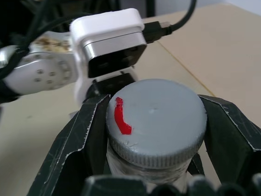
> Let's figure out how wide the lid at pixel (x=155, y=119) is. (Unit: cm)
4.4 cm
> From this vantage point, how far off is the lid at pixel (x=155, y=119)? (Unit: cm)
8.2 cm
